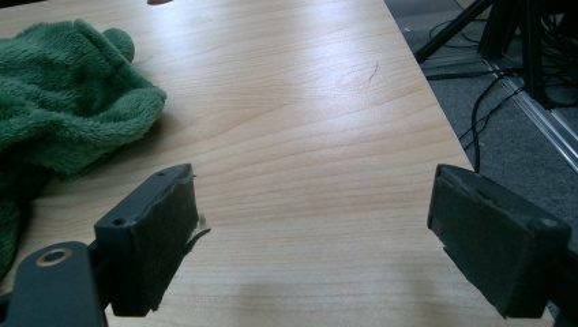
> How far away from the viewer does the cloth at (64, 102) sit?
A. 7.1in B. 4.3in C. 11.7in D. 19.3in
A. 7.1in
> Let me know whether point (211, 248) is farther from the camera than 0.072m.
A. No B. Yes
B. Yes
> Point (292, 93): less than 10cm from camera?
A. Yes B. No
B. No
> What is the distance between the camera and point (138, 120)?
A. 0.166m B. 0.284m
A. 0.166m
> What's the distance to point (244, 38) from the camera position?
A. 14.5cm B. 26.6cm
B. 26.6cm
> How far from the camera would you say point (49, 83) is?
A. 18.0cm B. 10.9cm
A. 18.0cm
